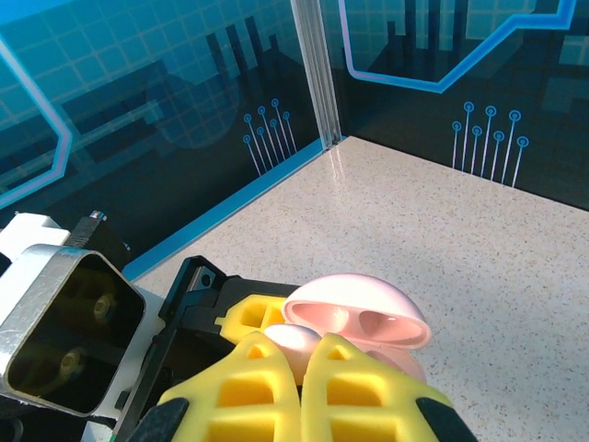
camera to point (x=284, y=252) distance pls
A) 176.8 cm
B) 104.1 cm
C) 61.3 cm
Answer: C
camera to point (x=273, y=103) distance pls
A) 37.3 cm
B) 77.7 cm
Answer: B
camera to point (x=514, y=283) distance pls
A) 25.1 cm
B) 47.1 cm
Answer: B
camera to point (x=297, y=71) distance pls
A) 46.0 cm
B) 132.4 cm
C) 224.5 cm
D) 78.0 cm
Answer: D
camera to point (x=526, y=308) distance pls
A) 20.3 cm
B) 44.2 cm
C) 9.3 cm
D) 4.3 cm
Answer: B
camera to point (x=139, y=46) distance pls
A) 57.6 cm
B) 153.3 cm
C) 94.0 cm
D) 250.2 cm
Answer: A
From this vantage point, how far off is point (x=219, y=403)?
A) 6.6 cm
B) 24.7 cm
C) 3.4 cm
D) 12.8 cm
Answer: A
